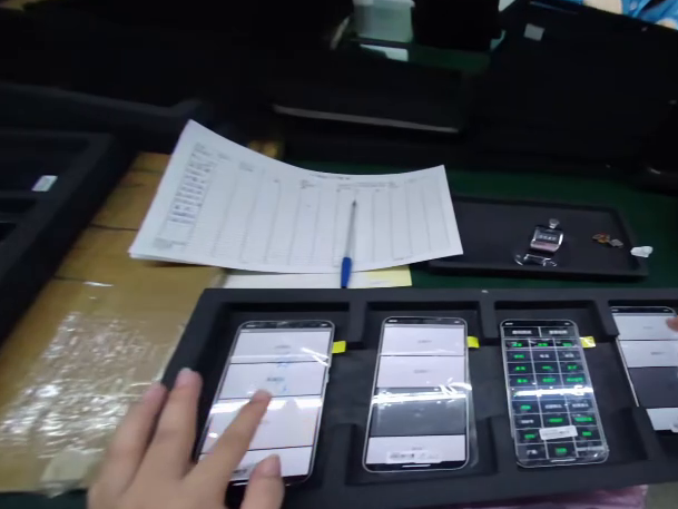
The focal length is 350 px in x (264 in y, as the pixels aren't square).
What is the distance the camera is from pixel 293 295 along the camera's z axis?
34.5 centimetres

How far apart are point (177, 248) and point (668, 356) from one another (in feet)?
1.559

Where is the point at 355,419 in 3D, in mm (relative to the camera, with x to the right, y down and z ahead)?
(6, 164, 266)

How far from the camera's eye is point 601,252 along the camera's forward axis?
344 millimetres

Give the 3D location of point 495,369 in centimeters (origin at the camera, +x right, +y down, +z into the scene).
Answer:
(12.3, 12.5, 26.6)

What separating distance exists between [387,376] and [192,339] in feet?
0.517

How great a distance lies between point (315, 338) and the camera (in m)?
0.323

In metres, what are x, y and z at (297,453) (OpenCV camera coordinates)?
(-0.034, 0.186, 0.256)

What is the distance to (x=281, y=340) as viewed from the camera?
0.329 meters

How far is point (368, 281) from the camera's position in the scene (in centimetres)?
37.3

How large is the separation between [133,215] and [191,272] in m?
0.117

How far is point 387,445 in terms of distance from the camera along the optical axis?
24.1 cm

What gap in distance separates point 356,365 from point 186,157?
33.0 centimetres

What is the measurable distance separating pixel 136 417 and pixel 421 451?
17.2 cm

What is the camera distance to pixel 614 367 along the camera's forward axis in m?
0.244

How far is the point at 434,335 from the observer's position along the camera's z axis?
301mm

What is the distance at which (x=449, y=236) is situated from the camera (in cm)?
37.6

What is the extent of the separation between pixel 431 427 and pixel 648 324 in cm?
24.3
